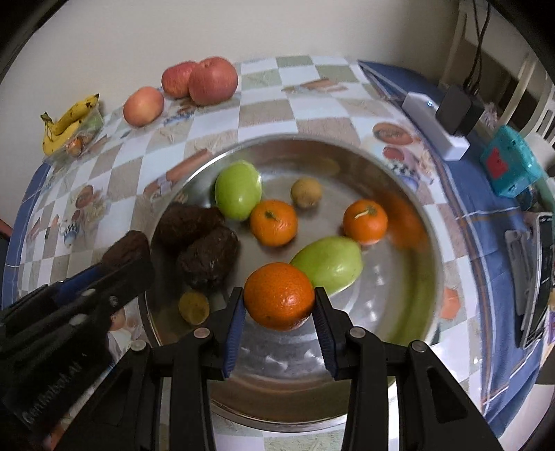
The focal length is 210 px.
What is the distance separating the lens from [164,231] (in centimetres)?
15.1

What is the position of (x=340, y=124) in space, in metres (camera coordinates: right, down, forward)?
(0.074, -0.132, 0.214)

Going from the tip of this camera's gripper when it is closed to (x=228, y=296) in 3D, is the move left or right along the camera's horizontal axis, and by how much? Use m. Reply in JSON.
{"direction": "left", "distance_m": 0.040}

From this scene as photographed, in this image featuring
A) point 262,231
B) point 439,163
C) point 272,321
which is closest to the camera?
point 272,321

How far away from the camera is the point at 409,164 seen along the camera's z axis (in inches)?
7.53

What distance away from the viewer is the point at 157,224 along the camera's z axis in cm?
15.8

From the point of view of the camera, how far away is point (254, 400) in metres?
0.116

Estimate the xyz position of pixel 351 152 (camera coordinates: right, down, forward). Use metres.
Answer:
(0.067, -0.077, 0.171)

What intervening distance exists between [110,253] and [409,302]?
0.216 m

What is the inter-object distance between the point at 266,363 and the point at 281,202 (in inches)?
4.92

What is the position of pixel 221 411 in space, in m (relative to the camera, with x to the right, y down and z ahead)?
(-0.036, 0.112, 0.101)

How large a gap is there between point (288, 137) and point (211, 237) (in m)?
0.112

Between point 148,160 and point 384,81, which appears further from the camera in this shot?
point 384,81

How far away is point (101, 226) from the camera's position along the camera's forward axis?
0.676ft

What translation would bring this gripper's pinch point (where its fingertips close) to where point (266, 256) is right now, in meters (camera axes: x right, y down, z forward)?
(-0.010, -0.022, 0.046)

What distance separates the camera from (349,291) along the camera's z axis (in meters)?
0.158

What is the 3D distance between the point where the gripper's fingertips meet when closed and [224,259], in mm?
53

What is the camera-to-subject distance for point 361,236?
0.496 ft

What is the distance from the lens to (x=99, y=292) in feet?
0.226

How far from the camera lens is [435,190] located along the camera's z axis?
18.2 cm

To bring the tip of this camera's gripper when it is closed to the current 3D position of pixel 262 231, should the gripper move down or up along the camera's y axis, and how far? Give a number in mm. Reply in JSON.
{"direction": "up", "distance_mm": 42}

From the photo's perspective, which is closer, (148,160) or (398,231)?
(398,231)

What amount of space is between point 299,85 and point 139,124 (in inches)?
10.60

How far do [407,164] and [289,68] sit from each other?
27.1 cm

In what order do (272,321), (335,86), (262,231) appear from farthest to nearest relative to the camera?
1. (335,86)
2. (262,231)
3. (272,321)

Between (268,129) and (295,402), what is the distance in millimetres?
258

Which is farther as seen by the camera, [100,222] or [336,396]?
[100,222]
